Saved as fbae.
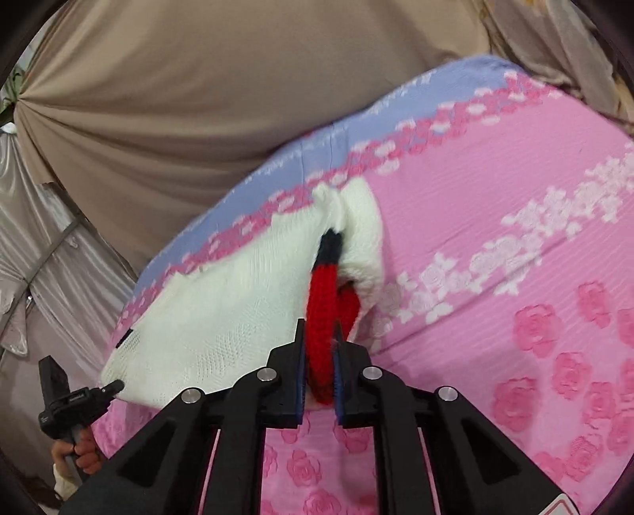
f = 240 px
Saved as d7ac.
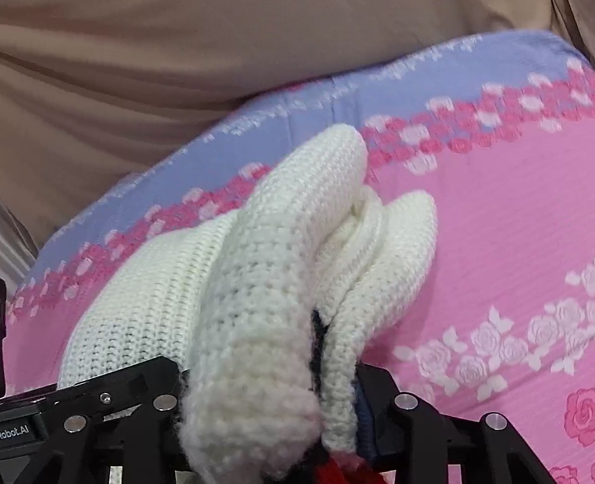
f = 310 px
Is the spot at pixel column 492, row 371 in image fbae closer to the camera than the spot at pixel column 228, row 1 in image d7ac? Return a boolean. true
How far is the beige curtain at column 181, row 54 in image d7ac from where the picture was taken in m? 0.473 meters
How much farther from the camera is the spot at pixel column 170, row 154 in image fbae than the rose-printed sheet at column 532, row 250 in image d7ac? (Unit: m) 0.398 meters
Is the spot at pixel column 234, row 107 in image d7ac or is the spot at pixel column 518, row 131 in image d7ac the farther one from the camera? the spot at pixel column 234, row 107 in image d7ac
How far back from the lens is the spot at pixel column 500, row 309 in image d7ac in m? 0.185 meters
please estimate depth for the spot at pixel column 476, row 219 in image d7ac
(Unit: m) 0.242 meters
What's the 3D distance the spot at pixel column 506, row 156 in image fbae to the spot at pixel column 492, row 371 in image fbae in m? 0.249 meters
